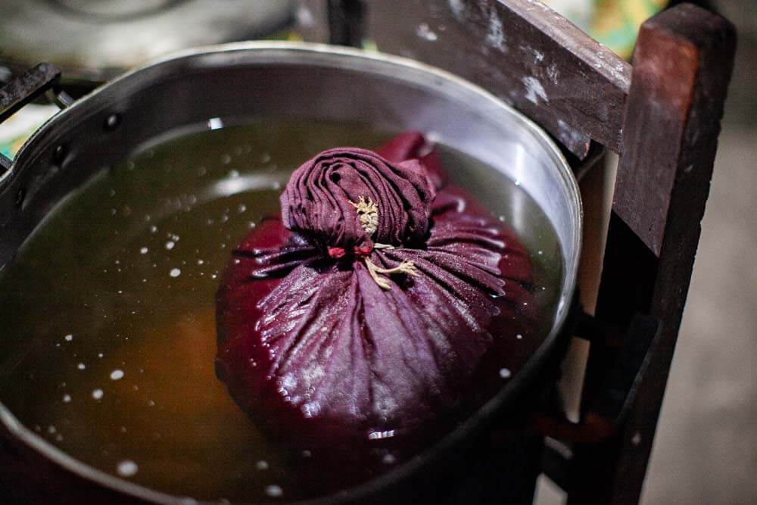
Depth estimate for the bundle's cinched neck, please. 71.8 centimeters
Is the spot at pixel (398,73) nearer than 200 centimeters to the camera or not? yes
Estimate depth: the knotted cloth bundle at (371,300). 71.1 centimeters
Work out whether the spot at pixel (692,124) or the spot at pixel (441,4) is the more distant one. the spot at pixel (441,4)
